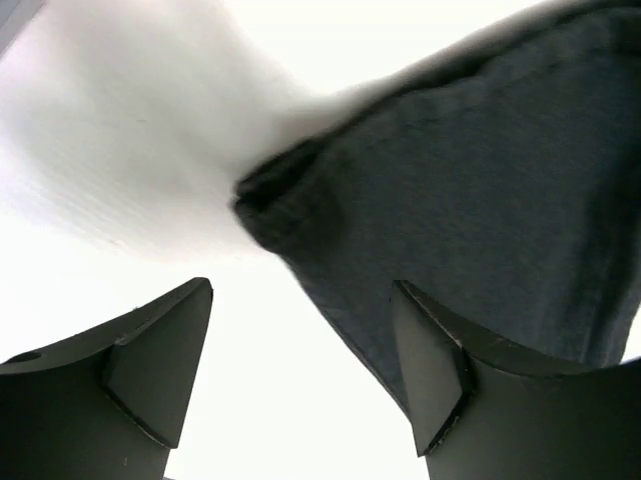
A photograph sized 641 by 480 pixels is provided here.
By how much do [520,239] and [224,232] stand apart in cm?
16.3

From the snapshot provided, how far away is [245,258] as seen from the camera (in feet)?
0.698

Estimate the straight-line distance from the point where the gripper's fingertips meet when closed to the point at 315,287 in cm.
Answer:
6.9

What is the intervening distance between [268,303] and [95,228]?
0.101m

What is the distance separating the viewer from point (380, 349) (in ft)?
0.864

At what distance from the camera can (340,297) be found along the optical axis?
0.744 ft

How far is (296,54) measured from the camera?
0.152 metres

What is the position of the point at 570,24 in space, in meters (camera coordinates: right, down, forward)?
(0.101, -0.086, 0.153)

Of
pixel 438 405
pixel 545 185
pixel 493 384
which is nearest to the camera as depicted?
pixel 493 384

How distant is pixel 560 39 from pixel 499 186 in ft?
0.222

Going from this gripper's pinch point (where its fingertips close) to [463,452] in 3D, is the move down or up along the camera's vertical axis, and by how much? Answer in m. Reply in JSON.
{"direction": "down", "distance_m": 0.025}

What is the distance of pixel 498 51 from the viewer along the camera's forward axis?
15.9 cm

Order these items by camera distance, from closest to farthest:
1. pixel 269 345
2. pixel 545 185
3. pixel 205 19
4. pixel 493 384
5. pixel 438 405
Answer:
pixel 493 384, pixel 438 405, pixel 205 19, pixel 545 185, pixel 269 345

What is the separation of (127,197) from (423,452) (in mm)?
159

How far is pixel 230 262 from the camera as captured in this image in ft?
0.699

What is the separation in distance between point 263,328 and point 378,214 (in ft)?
0.348

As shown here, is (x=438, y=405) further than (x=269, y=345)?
No

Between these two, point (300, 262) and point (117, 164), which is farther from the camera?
point (300, 262)

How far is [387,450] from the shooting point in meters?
0.387

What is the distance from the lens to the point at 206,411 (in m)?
0.303

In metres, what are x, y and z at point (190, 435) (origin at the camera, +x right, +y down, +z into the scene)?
(-0.101, 0.159, 0.324)

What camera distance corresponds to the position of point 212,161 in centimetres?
17.6

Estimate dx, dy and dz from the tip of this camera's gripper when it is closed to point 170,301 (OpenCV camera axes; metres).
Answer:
(-0.037, 0.000, -0.033)

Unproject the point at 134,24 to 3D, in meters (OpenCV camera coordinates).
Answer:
(-0.064, -0.079, 0.139)

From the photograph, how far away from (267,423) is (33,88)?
0.924 ft

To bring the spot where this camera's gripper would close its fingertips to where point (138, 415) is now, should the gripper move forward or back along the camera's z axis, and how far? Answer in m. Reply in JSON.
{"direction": "back", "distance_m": 0.058}
